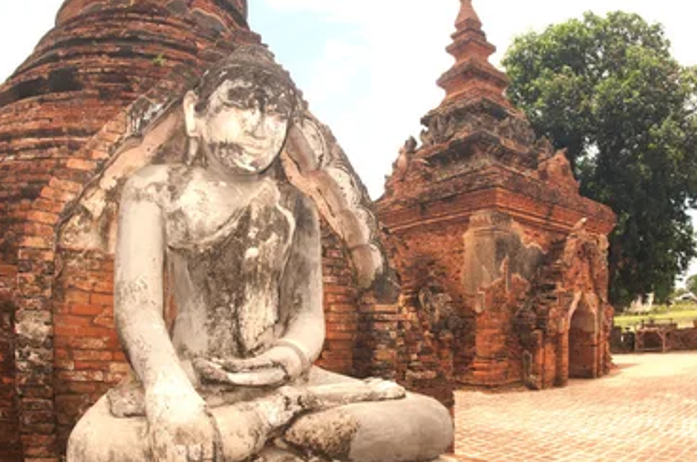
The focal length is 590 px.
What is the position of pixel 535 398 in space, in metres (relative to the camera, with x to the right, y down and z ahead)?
(3.11, 2.79, 9.59)

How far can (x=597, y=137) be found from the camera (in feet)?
69.7

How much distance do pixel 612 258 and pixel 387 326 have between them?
730 inches

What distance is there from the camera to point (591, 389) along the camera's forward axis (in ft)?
33.9

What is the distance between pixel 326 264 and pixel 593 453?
10.9ft

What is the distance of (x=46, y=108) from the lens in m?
6.01

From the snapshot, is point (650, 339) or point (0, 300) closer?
point (0, 300)

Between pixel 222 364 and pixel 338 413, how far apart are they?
57 cm

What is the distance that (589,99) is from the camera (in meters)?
20.9

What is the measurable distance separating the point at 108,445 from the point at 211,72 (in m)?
1.79

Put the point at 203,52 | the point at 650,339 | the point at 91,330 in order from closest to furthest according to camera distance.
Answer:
the point at 91,330 → the point at 203,52 → the point at 650,339

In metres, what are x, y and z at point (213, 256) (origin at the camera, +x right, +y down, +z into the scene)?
(-0.65, 0.13, 2.94)

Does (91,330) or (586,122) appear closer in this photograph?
(91,330)

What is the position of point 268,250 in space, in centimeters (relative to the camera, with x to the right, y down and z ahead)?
(-40, 10, 300)

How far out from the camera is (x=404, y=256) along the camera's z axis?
454 inches

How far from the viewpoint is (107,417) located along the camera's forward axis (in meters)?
2.55

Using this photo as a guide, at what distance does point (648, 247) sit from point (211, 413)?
72.1 feet

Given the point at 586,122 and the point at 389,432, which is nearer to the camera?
the point at 389,432

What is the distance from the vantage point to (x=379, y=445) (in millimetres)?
2727

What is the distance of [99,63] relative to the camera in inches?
245

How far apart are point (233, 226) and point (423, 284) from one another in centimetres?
888

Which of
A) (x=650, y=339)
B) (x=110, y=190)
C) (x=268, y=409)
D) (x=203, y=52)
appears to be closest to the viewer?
(x=268, y=409)

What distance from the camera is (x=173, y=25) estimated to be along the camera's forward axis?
6687 millimetres
